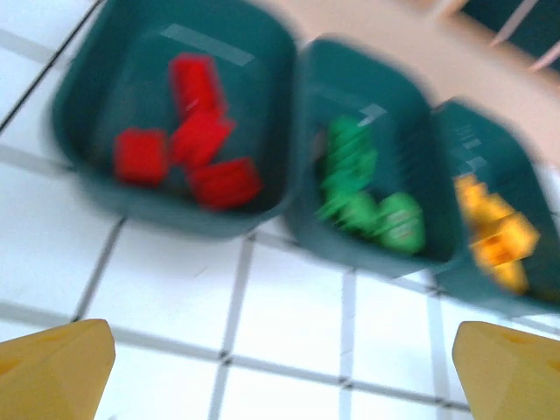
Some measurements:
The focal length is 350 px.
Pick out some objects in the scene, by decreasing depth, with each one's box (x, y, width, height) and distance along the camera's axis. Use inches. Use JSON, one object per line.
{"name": "dark green plastic bin", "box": [434, 101, 126, 215], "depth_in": 17.9}
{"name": "yellow block", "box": [477, 193, 38, 31], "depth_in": 15.6}
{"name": "dark green plastic bin", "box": [285, 38, 176, 238], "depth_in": 15.5}
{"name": "yellow block", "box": [493, 261, 35, 33], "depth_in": 15.0}
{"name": "yellow block", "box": [455, 175, 31, 48], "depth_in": 14.7}
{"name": "yellow block", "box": [471, 235, 41, 33], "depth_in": 13.7}
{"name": "yellow block", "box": [500, 213, 40, 46], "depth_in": 13.2}
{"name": "green toy", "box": [377, 192, 48, 62], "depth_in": 12.7}
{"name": "green toy", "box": [327, 116, 47, 56], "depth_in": 12.2}
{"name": "green toy", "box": [358, 149, 20, 35], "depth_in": 12.2}
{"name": "green toy", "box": [339, 192, 41, 44], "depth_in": 12.2}
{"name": "red block", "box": [171, 54, 57, 65], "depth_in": 12.2}
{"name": "green toy", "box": [318, 187, 37, 33], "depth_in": 12.0}
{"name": "dark green plastic bin", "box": [52, 0, 245, 237], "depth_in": 11.7}
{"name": "green toy", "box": [321, 170, 50, 23], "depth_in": 11.7}
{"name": "red block", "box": [190, 158, 72, 52], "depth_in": 11.1}
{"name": "red block", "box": [172, 113, 63, 58], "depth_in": 10.6}
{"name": "red block", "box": [115, 129, 54, 57], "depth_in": 10.3}

